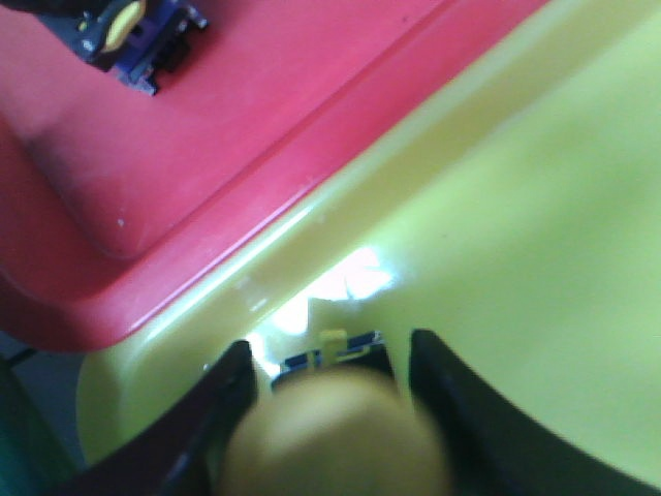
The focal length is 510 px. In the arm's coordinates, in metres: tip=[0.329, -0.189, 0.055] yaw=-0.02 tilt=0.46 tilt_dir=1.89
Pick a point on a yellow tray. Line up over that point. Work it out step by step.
Yellow tray: at (497, 224)
Spot straight below the gripper: (340, 375)
Error right in the image: about 0.041 m
Error up in the image: about 0.037 m
Image right, in the arm's axes = (cos(yaw), sin(yaw)) = (cos(-0.02), sin(-0.02)) = (1.000, -0.020)
Image up, in the arm's axes = (-sin(yaw), cos(yaw)) = (0.020, 1.000)
Move = error right * image right + error up * image up = 0.041 * (1.000, -0.020) + 0.037 * (0.020, 1.000) = (0.042, 0.036) m
New position = tip + move = (0.329, -0.189) + (0.042, 0.036) = (0.371, -0.153) m
Distance to move = sqrt(0.042^2 + 0.036^2) = 0.055 m
Already lined up (within 0.02 m)? 0.055 >= 0.02, so no
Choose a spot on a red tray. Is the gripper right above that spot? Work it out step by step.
Red tray: at (131, 190)
Spot straight below the gripper: (340, 375)
Error right in the image: about -0.075 m
Error up in the image: about 0.053 m
Image right, in the arm's axes = (cos(yaw), sin(yaw)) = (cos(-0.02), sin(-0.02)) = (1.000, -0.020)
Image up, in the arm's axes = (-sin(yaw), cos(yaw)) = (0.020, 1.000)
Move = error right * image right + error up * image up = -0.075 * (1.000, -0.020) + 0.053 * (0.020, 1.000) = (-0.074, 0.054) m
New position = tip + move = (0.329, -0.189) + (-0.074, 0.054) = (0.255, -0.135) m
Distance to move = sqrt((-0.074)^2 + 0.054^2) = 0.092 m
Lined up (within 0.02 m)? 0.092 >= 0.02, so no
